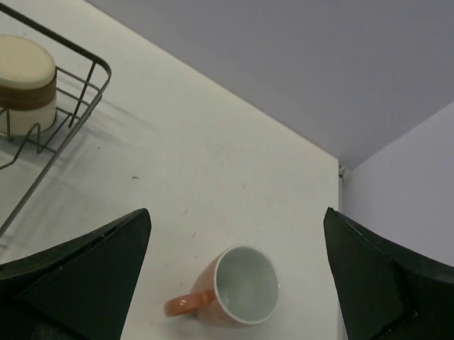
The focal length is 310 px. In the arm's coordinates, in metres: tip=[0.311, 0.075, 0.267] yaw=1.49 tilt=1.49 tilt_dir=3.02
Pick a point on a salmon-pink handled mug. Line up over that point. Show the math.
Salmon-pink handled mug: pixel (234, 293)
Where the gripper would land: (131, 311)
Gap right in the picture ≈ 0.119 m
Gap up in the picture ≈ 0.032 m
Picture right, in the arm's axes = (cos(yaw), sin(yaw)) = (cos(1.49), sin(1.49)) = (0.081, 0.997)
Picture up, in the arm's axes = (-sin(yaw), cos(yaw)) = (-0.997, 0.081)
Move = gap right × picture right + gap up × picture up = 0.119 × (0.081, 0.997) + 0.032 × (-0.997, 0.081) = (-0.022, 0.121) m
Target = tip + move = (0.311, 0.075) + (-0.022, 0.121) = (0.289, 0.196) m
Distance to move = √((-0.022)² + 0.121²) = 0.123 m
Lined up before the move (within 0.02 m)? 0.123 ≥ 0.02, so no
